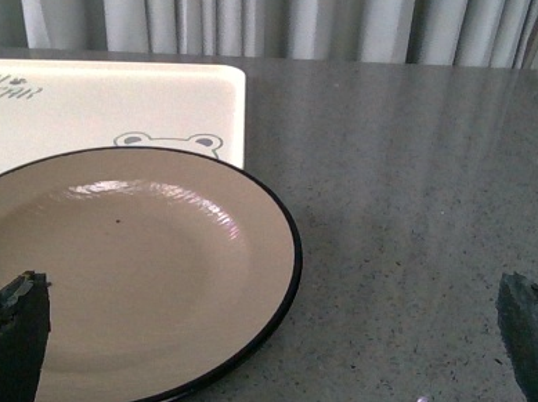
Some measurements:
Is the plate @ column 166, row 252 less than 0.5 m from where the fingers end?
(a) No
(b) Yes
(b)
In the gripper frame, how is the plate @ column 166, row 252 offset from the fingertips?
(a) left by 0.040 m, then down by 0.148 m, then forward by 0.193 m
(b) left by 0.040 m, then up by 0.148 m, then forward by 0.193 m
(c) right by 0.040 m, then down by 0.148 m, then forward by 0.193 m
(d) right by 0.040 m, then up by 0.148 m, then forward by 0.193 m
(a)
